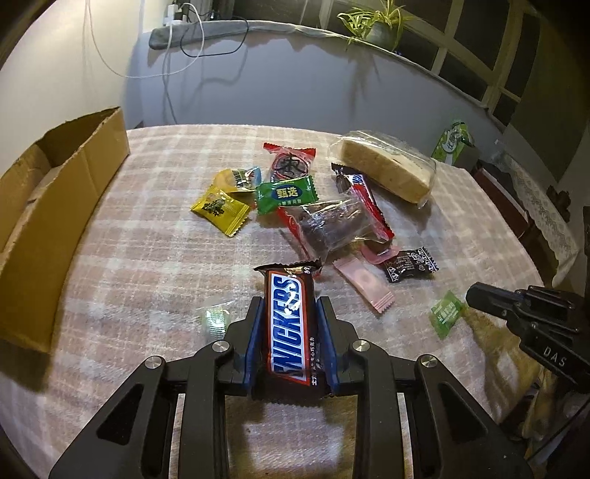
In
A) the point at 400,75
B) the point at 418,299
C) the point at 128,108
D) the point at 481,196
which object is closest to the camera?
the point at 418,299

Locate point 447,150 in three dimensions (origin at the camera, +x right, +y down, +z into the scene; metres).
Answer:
(0.625, -0.380, 0.692)

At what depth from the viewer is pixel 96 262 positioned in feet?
0.405

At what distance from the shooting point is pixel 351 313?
138 millimetres

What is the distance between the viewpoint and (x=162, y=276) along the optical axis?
5.14 inches

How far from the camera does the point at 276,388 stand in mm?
103

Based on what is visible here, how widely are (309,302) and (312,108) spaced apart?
711 mm

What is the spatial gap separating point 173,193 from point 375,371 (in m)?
0.198

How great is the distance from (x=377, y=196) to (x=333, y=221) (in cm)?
11.0

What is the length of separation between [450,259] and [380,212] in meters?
0.096

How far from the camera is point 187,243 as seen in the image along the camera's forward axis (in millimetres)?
152

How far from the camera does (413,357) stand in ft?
0.400

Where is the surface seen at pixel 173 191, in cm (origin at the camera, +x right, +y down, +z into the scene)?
(-10.6, -4.9, 18.3)

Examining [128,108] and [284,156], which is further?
[128,108]

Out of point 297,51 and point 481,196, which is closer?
point 481,196

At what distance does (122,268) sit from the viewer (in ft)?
0.416

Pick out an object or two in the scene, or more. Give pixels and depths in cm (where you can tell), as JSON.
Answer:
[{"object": "yellow packet", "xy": [220, 210], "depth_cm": 16.5}, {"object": "green packet", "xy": [287, 193], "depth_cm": 16.8}, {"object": "red-edged clear bag", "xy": [332, 225]}, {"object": "black candy", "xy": [409, 265], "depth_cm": 16.2}, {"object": "open cardboard box", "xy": [48, 206]}, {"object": "wrapped bread loaf", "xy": [384, 171], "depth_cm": 21.3}]

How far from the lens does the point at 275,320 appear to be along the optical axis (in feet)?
0.342
